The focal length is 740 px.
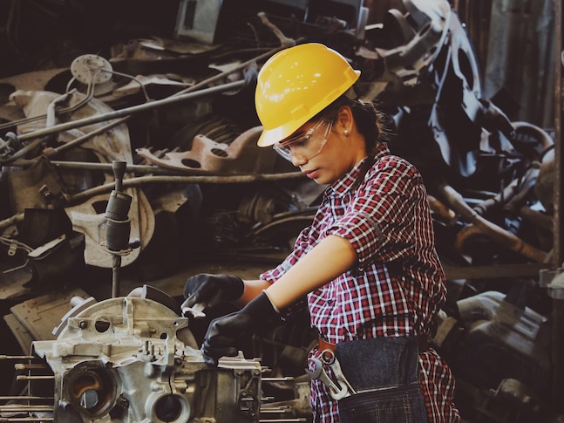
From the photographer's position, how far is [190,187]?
4199 millimetres

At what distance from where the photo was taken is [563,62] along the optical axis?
3655mm

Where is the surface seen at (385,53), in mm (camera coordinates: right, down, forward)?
(701, -1067, 5026)

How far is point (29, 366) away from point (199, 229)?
7.51 ft

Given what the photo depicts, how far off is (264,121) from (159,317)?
0.65 meters

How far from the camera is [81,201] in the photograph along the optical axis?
397 centimetres

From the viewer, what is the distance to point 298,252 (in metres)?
2.24

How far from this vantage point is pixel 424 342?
2.02 metres

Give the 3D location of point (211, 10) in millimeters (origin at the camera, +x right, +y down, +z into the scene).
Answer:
(-460, -1305, 4828)

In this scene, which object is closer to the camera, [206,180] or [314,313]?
[314,313]

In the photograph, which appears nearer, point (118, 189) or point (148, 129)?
point (118, 189)

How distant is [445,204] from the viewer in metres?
5.02

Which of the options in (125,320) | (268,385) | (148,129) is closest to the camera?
(125,320)

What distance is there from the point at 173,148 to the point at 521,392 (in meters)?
2.41

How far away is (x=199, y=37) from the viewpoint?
4.85 m

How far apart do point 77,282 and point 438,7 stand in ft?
10.4

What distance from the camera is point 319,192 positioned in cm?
426

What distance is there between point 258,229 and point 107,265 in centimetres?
91

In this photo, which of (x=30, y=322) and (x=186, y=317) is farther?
(x=30, y=322)

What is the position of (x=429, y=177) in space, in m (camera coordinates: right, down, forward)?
(1.02, -0.24, 5.17)

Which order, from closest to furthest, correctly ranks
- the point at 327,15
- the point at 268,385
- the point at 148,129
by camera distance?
the point at 268,385
the point at 148,129
the point at 327,15

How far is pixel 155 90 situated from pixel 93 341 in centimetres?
281

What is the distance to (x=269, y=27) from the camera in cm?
496
